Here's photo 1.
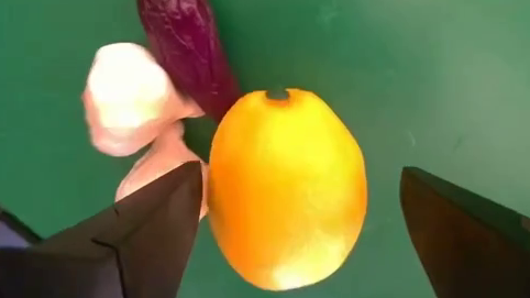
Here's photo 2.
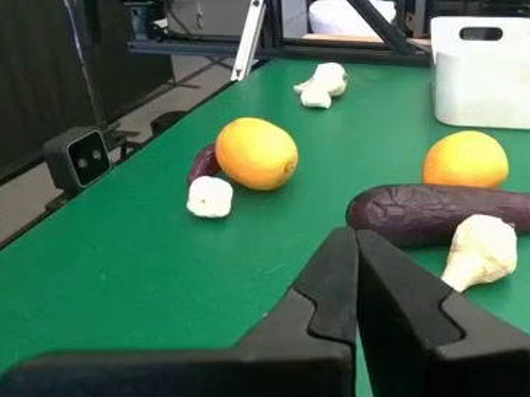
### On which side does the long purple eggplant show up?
right

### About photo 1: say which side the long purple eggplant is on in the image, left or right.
left

